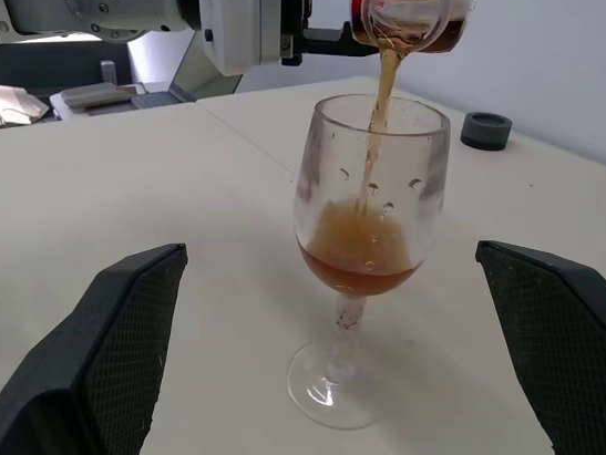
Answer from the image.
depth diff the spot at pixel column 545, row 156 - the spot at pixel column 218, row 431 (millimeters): 379
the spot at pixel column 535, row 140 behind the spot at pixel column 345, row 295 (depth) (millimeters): 450
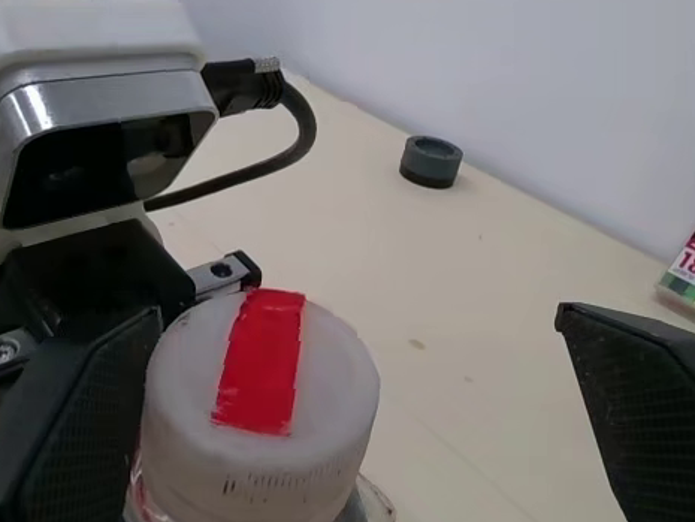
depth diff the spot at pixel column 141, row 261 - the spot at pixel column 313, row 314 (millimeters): 48
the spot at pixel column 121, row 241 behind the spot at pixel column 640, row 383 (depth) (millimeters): 74
